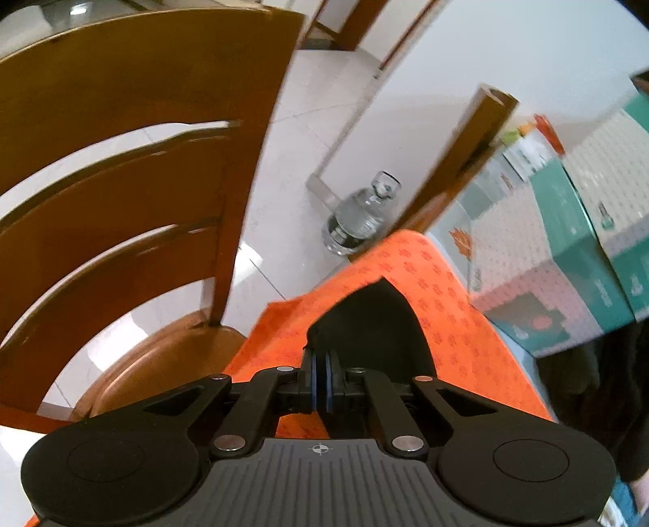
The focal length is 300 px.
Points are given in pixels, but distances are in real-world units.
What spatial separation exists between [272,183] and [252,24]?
3.772ft

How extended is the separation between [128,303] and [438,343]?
1.102 ft

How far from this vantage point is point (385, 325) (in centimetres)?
18.9

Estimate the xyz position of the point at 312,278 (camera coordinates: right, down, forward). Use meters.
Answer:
(-0.038, -0.010, 1.137)

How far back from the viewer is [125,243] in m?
0.27

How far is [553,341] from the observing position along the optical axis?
276 mm

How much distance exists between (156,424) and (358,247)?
3.761 feet

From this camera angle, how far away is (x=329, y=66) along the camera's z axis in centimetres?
211.0

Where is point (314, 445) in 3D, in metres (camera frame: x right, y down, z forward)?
(-0.002, 0.036, 0.061)

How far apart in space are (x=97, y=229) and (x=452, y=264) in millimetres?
341

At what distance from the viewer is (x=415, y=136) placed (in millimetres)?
913

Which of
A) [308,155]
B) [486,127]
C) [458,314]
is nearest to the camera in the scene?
[458,314]

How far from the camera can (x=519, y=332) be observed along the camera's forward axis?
287 millimetres

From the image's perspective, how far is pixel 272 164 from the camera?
131.9 cm

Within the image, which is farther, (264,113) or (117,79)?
(264,113)

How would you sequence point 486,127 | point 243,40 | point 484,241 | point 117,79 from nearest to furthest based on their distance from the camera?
point 117,79 → point 243,40 → point 484,241 → point 486,127

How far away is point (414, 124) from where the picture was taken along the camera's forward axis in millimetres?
889

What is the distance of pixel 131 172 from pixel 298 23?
172mm

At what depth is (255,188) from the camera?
3.997 feet

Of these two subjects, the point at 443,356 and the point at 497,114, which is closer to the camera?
the point at 443,356

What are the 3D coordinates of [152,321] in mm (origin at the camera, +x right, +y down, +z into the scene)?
(-536, 126, 850)

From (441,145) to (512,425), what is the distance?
99.8cm

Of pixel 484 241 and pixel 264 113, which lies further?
pixel 484 241
